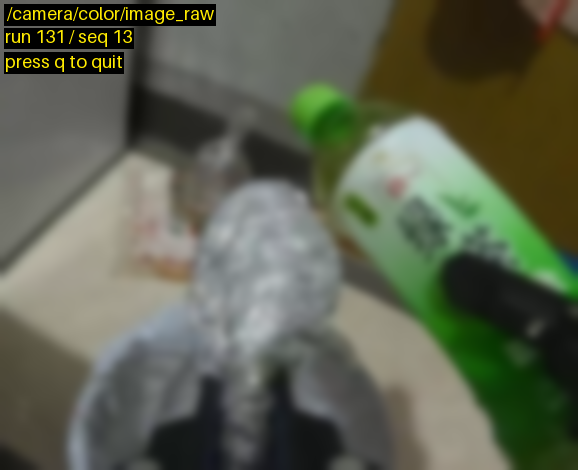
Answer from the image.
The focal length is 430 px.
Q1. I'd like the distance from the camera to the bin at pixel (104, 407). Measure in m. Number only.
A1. 0.310

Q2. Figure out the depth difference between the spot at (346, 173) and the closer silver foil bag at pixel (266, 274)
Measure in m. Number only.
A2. 0.046

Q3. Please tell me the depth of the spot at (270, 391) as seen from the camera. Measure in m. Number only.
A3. 0.101

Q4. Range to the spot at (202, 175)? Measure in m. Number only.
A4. 0.758

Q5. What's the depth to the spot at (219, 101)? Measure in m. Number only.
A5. 0.875

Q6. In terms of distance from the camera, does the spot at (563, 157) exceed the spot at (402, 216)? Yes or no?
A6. Yes

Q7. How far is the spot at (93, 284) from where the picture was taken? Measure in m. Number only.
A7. 0.669

